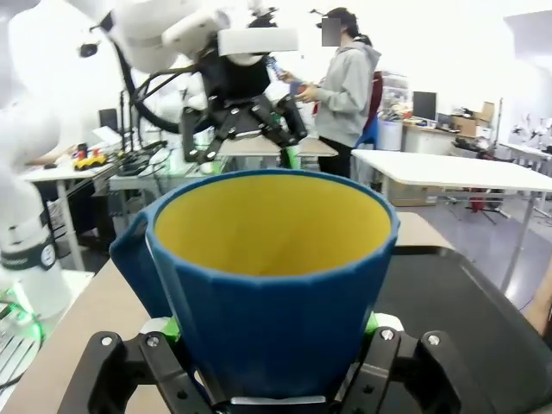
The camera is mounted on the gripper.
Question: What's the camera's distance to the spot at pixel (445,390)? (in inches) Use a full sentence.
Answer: From the viewpoint of this photo, the spot at pixel (445,390) is 2.8 inches away.

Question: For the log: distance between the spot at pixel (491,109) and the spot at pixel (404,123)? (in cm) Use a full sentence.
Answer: Measured point to point, the spot at pixel (491,109) and the spot at pixel (404,123) are 124.4 centimeters apart.

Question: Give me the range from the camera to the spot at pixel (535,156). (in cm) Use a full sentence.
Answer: The spot at pixel (535,156) has a depth from the camera of 308.6 centimeters.

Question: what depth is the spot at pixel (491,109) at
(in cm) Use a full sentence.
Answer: The z-distance from the camera to the spot at pixel (491,109) is 317.9 centimeters.

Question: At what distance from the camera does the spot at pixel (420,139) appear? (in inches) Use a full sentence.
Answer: Along the camera's viewing axis, the spot at pixel (420,139) is 133.8 inches out.

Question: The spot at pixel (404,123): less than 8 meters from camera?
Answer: yes

